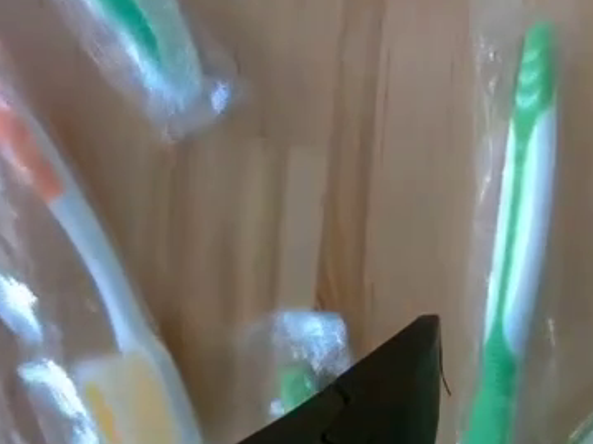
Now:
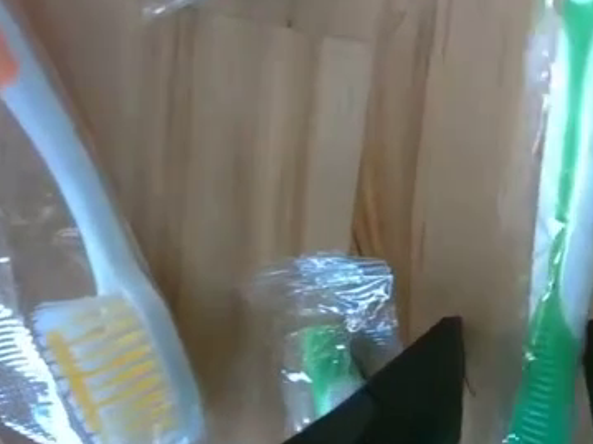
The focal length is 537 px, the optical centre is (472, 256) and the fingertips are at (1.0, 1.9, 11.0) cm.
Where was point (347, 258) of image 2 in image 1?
[312, 313]
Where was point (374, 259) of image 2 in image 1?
[332, 314]
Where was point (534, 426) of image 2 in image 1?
[481, 435]
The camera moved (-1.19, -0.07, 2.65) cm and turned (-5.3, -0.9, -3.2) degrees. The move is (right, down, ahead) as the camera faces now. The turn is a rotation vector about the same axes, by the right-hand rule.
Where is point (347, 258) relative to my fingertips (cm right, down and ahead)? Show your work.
Match in image 1: (312, 313)
Lens distortion: small
Without the rotation = (312, 313) rotated by (5.3, 0.9, 3.2) degrees = (320, 254)
Disparity in x = 320 − 347 = -27 px
Pixels from centre = 320 − 472 = -152 px
Depth = (focal length × move right − pixels from centre × move ahead) ÷ disparity = (537 × (-1.19) − (-152) × 2.65) ÷ (-27) = (-639.03 − (-402.8)) ÷ (-27) = -236.23 ÷ (-27) = 8.7 cm
Right of the camera = (x − centre x) × depth ÷ focal length = (347 − 472) × 8.7 ÷ 537 = -2.0 cm
Down from the camera = (y − centre y) × depth ÷ focal length = (258 − 256) × 8.7 ÷ 537 = 0.0 cm
From the fingertips = (right, down, depth) − fingertips = (-2.0, 0.0, 8.7) − (1.0, 1.9, 11.0) = (-3.0, -1.9, -2.3) cm
Between the fingers? no
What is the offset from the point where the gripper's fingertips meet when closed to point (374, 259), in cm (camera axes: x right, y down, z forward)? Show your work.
Match in image 1: (332, 314)
Lens distortion: small
Without the rotation = (332, 314) rotated by (5.3, 0.9, 3.2) degrees = (340, 256)
Disparity in x = 340 − 374 = -34 px
Pixels from centre = 340 − 472 = -132 px
Depth = (focal length × move right − pixels from centre × move ahead) ÷ disparity = (537 × (-1.19) − (-132) × 2.65) ÷ (-34) = (-639.03 − (-349.8)) ÷ (-34) = -289.23 ÷ (-34) = 8.5 cm
Right of the camera = (x − centre x) × depth ÷ focal length = (374 − 472) × 8.5 ÷ 537 = -1.6 cm
Down from the camera = (y − centre y) × depth ÷ focal length = (259 − 256) × 8.5 ÷ 537 = 0.0 cm
From the fingertips = (right, down, depth) − fingertips = (-1.6, 0.0, 8.5) − (1.0, 1.9, 11.0) = (-2.6, -1.9, -2.5) cm
Between the fingers? no
